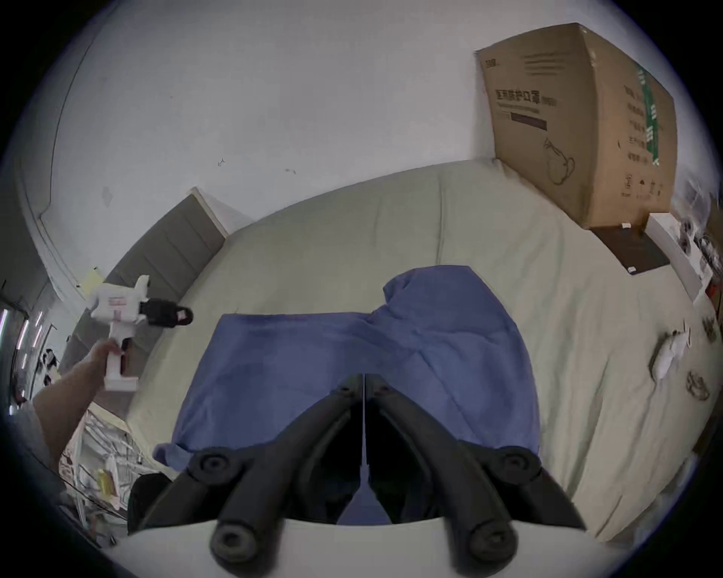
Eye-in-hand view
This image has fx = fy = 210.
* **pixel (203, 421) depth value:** 29.2 centimeters
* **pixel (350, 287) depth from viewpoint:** 42.0 centimeters
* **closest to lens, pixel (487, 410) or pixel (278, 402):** Pixel (487, 410)
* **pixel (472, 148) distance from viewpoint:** 70.8 centimeters
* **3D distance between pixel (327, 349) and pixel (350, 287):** 13.4 centimeters
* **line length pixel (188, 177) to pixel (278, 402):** 130.3 centimeters
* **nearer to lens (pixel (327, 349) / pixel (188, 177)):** Pixel (327, 349)
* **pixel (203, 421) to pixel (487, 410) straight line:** 48.6 centimeters
